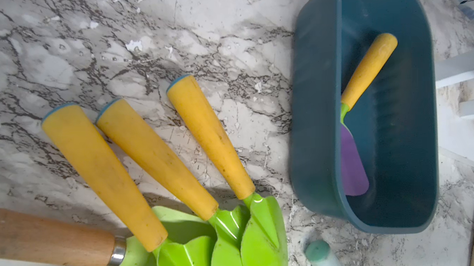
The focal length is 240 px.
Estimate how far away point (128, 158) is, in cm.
17.7
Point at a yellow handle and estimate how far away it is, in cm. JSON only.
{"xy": [184, 92], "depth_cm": 17.6}
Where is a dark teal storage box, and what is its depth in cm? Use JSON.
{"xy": [364, 4], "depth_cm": 27.0}
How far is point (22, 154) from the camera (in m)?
0.15
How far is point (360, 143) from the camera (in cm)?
29.7
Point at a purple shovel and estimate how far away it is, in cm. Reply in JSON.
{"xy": [355, 179], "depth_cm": 26.5}
